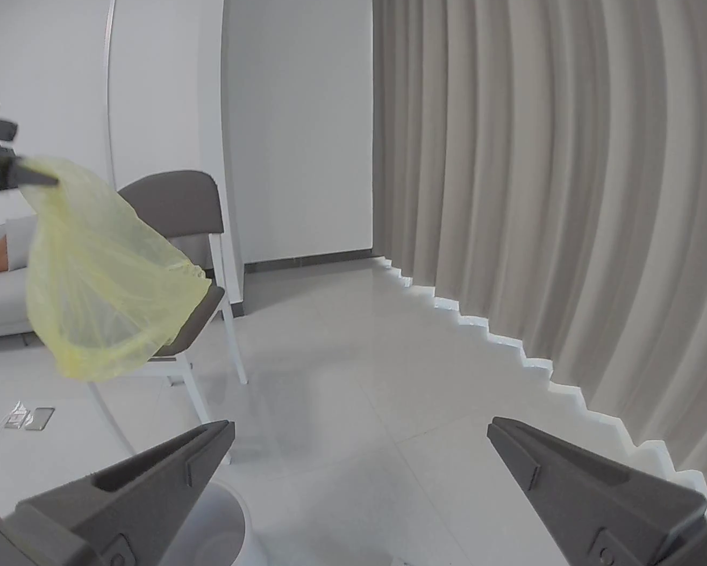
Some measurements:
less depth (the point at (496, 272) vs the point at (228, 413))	The point at (228, 413).
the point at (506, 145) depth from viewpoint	1.07 metres.
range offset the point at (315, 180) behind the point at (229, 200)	0.64 metres.
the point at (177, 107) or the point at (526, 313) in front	The point at (526, 313).
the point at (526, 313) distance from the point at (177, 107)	2.48 metres.
